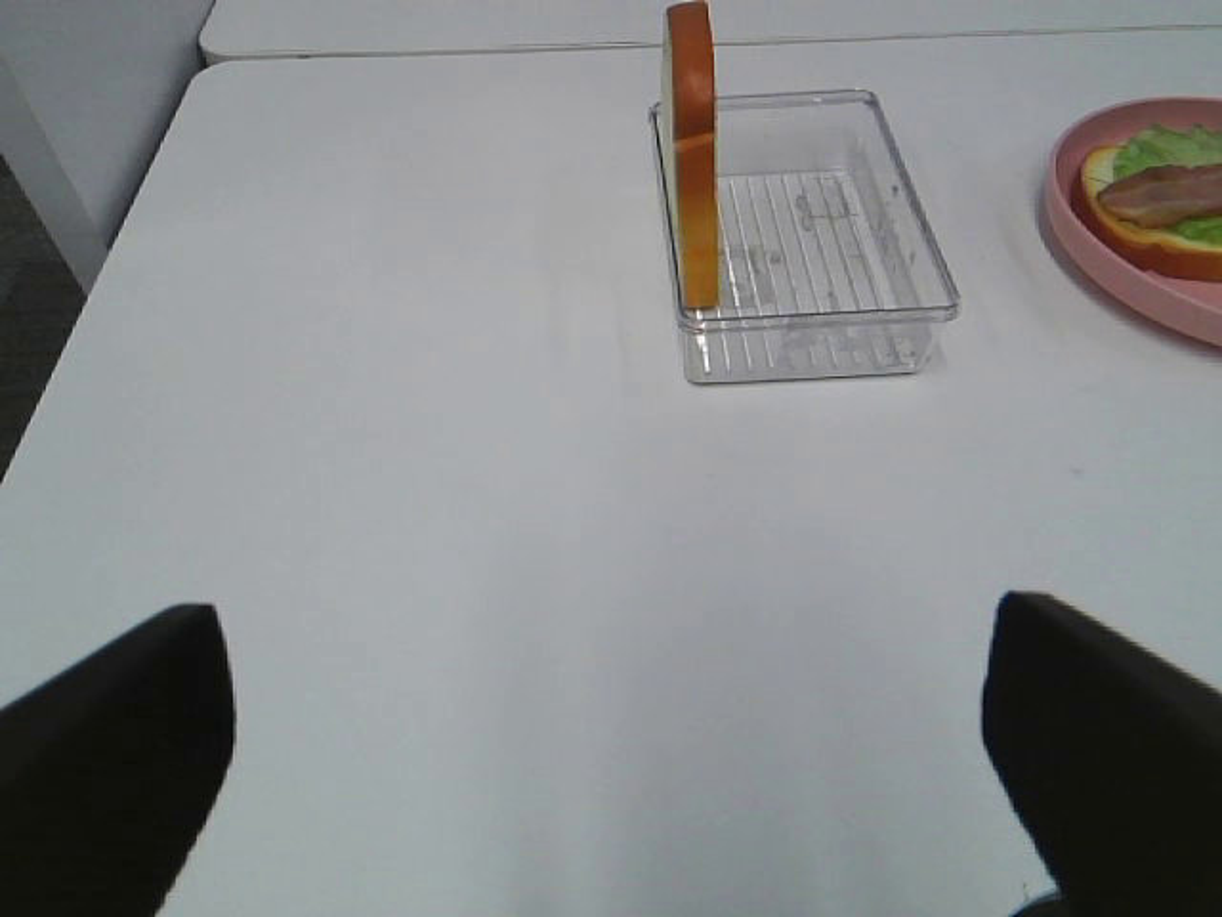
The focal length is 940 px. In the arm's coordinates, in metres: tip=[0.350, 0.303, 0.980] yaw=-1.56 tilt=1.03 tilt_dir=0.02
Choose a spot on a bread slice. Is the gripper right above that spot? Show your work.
Bread slice: pixel (692, 153)
Where the gripper would land: below the picture
Error right in the picture ≈ 0.040 m
Error up in the picture ≈ 0.322 m
Picture right, in the arm's axes = (cos(yaw), sin(yaw)) = (cos(-1.56), sin(-1.56)) = (0.011, -1.000)
Picture up, in the arm's axes = (-sin(yaw), cos(yaw)) = (1.000, 0.011)
Move = error right × picture right + error up × picture up = 0.040 × (0.011, -1.000) + 0.322 × (1.000, 0.011) = (0.322, -0.036) m
Target = tip + move = (0.350, 0.303) + (0.322, -0.036) = (0.672, 0.267) m
Distance to move = √(0.322² + (-0.036)²) = 0.324 m
Lined up (within 0.02 m)? 0.324 ≥ 0.02, so no
